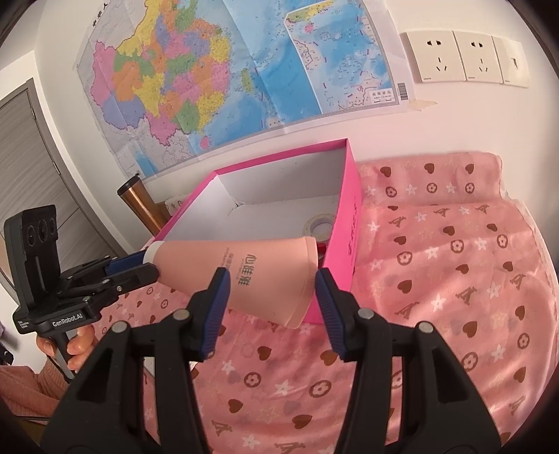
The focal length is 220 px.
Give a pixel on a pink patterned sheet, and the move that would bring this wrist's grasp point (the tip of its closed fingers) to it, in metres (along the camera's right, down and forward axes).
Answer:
[436,279], offset (0.187, 0.033, 0.055)

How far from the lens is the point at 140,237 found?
3.684 ft

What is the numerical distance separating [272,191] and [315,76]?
23.6cm

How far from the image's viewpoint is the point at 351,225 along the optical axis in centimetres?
24.7

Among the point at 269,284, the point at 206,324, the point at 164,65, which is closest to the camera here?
the point at 206,324

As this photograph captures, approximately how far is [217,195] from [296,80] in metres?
0.284

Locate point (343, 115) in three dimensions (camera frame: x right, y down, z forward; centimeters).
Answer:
(11.8, -17.0, 30.9)

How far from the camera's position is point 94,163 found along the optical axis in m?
0.802

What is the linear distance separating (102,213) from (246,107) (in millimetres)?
1393

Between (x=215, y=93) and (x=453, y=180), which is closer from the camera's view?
(x=453, y=180)

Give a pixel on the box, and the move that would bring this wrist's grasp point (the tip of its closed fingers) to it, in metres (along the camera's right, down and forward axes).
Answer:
[349,224], offset (0.088, -0.031, 0.105)

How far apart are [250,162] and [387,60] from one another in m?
0.305

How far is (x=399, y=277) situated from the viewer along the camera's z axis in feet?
0.708

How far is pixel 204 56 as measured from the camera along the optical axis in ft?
1.018

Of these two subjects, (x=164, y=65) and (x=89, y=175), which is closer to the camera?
(x=164, y=65)

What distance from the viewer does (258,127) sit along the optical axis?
38.4 cm

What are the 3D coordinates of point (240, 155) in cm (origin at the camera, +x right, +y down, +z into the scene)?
(-6.7, -13.7, 44.9)

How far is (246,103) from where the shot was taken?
1.176 feet

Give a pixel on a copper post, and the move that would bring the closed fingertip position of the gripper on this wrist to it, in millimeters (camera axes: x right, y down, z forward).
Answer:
(139, 202), offset (-372, -82, 397)

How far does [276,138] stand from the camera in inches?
15.28
